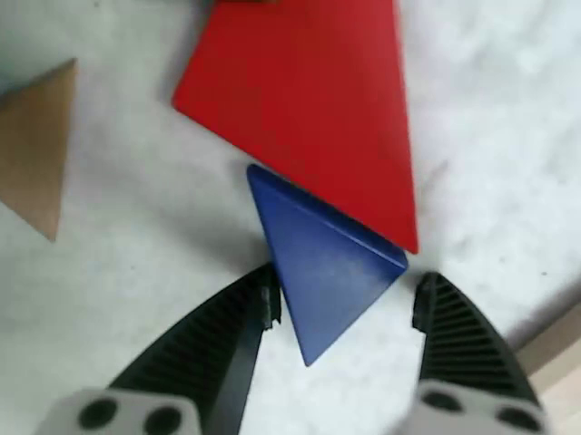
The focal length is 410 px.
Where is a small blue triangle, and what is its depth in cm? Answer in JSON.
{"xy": [328, 263], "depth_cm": 12.3}
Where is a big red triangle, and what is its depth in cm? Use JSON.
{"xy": [310, 101], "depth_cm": 10.2}
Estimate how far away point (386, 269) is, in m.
0.123
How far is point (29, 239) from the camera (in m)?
0.129
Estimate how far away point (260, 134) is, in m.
0.106
